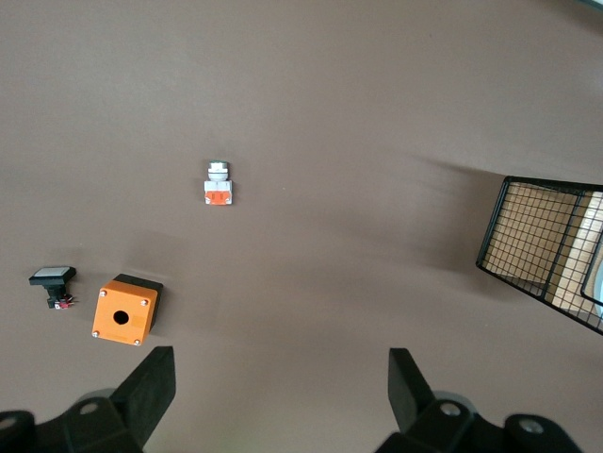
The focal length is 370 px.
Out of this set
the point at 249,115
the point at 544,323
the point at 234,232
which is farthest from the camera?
the point at 544,323

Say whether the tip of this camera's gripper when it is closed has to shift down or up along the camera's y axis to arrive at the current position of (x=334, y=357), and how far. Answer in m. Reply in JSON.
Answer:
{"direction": "down", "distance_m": 0.157}

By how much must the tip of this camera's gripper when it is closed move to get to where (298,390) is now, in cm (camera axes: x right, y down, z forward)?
(-0.1, 21.8, 47.6)

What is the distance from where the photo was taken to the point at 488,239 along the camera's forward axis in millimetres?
600

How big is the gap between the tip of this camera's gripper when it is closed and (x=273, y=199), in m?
0.418

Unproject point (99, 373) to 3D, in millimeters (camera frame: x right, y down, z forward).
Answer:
(-342, 238, 604)

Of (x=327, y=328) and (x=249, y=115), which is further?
(x=327, y=328)

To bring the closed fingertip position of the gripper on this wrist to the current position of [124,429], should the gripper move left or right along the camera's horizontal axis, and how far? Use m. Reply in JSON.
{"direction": "left", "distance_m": 0.034}

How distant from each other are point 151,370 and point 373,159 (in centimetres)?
49.3

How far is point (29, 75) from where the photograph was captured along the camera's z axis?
1.645 feet

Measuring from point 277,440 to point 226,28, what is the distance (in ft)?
2.239

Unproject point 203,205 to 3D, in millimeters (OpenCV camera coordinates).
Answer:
(-155, -39, 559)

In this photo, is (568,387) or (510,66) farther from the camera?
(568,387)

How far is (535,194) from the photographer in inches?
20.78

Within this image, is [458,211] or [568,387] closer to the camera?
[458,211]

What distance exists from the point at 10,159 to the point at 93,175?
114 millimetres

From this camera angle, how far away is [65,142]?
523 millimetres

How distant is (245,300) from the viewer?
598 millimetres

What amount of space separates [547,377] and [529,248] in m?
0.320

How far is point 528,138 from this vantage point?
578 mm

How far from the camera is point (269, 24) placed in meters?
0.514

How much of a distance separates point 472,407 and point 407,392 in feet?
2.238

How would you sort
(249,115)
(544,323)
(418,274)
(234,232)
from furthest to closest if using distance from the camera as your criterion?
(544,323)
(418,274)
(234,232)
(249,115)

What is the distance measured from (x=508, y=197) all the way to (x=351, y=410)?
453 millimetres

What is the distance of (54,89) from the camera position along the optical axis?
1.664ft

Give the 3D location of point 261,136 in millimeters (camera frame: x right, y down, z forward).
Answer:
(-64, -140, 545)

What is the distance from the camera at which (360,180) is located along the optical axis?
571 mm
